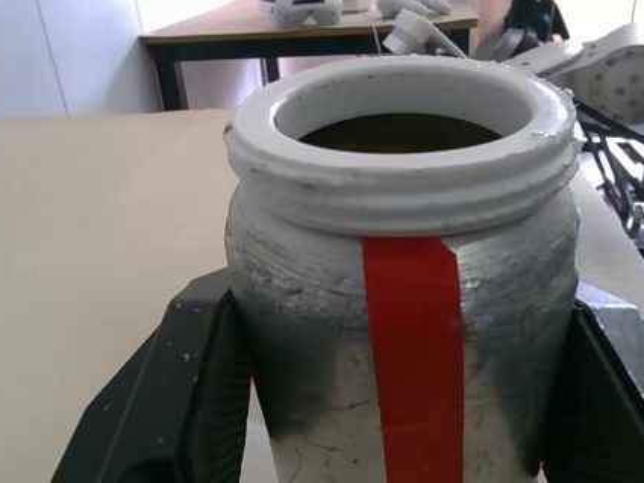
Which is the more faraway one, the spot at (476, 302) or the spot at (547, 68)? the spot at (547, 68)
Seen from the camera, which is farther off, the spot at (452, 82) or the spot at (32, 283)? the spot at (32, 283)
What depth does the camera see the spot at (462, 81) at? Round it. 3 inches
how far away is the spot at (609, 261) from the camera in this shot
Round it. 13 inches
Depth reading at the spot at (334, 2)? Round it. 47 inches
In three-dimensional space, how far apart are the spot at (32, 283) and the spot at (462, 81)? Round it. 15 inches
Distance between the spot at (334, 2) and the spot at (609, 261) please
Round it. 40 inches
